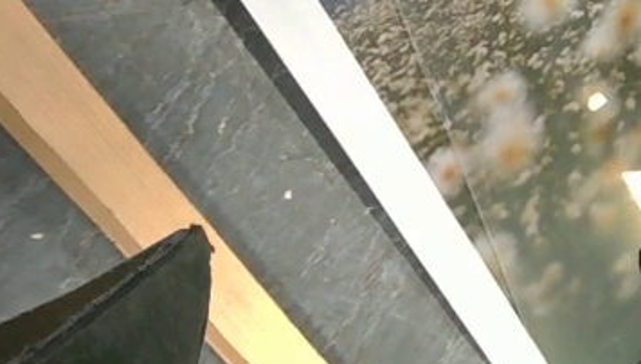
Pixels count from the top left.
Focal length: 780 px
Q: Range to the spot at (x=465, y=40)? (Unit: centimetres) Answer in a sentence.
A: The camera depth at the spot at (x=465, y=40) is 22.0 centimetres.
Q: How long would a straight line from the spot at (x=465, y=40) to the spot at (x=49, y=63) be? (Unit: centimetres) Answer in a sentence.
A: The distance of the spot at (x=465, y=40) from the spot at (x=49, y=63) is about 11.1 centimetres.
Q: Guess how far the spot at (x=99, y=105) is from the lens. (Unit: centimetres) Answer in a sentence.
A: As far as I can tell, the spot at (x=99, y=105) is 17.4 centimetres from the camera.
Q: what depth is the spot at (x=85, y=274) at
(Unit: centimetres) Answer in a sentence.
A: Relative to the camera, the spot at (x=85, y=274) sits at a depth of 20.4 centimetres.
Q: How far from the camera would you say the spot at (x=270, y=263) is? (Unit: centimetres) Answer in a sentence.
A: The image puts the spot at (x=270, y=263) at a depth of 22.4 centimetres.
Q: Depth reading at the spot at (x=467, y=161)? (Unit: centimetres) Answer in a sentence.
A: As far as I can tell, the spot at (x=467, y=161) is 23.4 centimetres from the camera.
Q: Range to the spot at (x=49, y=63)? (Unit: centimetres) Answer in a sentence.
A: The z-distance from the camera to the spot at (x=49, y=63) is 16.8 centimetres.
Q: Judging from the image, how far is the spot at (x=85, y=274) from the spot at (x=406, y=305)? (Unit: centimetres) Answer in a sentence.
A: The 3D distance between the spot at (x=85, y=274) and the spot at (x=406, y=305) comes to 9.6 centimetres.
